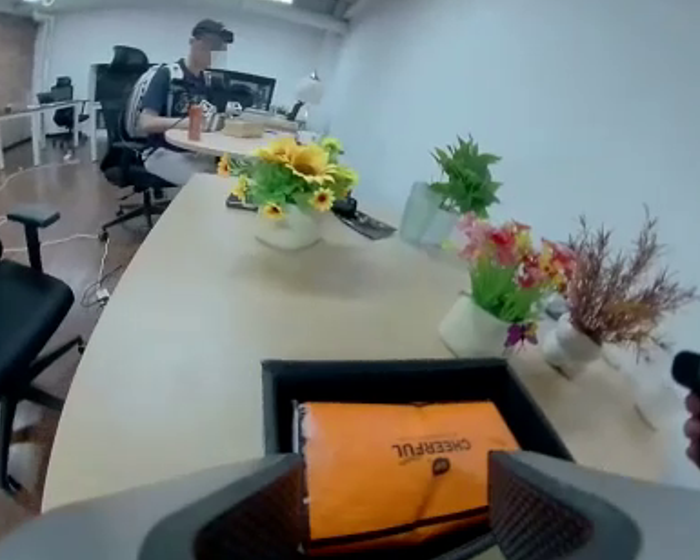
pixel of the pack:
(402, 446)
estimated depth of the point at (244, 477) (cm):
6.1
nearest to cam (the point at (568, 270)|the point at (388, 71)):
point at (568, 270)
